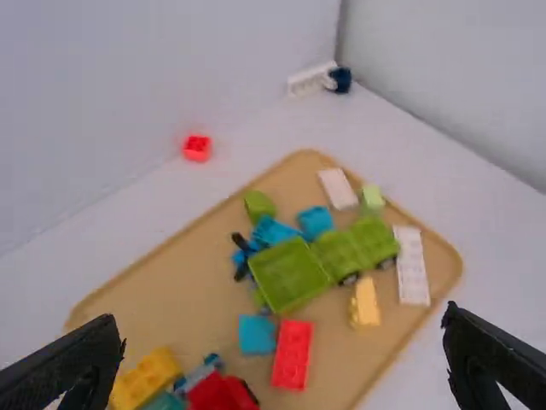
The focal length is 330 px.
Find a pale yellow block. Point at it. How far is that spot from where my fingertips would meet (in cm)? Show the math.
Where the fingertips would meet: at (282, 329), depth: about 9.5 cm
Pale yellow block: at (366, 303), depth: about 33.2 cm
Forward = object depth - fingertip depth = 33.2 - 9.5 = 23.7 cm
Right of the fingertips: about 8.5 cm
Down from the fingertips: about 6.1 cm
Straight-line distance = sqrt(forward^2 + right^2 + down^2) = sqrt(23.7^2 + 8.5^2 + 6.1^2) = 25.9 cm
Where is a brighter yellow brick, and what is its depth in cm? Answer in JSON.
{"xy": [147, 378], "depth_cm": 30.2}
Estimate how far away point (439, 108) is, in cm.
53.5
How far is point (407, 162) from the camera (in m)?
0.490
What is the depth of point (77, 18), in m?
0.314
